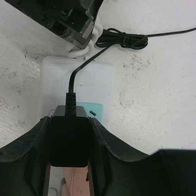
* **line length the white socket strip seen at (58, 77) to the black plug seen at (69, 143):** 7.7 centimeters
* **far object the black plug seen at (69, 143) vs the white socket strip seen at (58, 77):** the white socket strip
* **the spot at pixel (82, 76)–the spot at pixel (101, 148) distance:** 11.0 centimeters
* **depth to the spot at pixel (129, 30):** 22.8 centimeters
* **depth order the spot at pixel (81, 46) vs the spot at pixel (101, 148) - farther:** the spot at pixel (81, 46)
